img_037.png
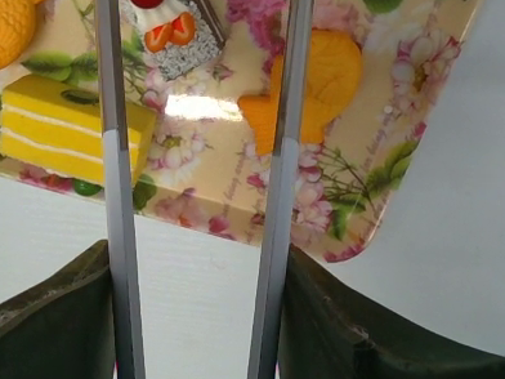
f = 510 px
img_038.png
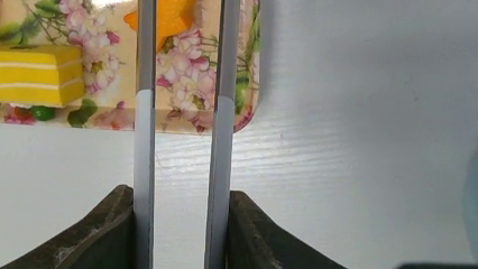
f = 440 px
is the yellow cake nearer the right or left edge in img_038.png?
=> Left.
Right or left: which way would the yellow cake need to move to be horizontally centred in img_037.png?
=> Right.
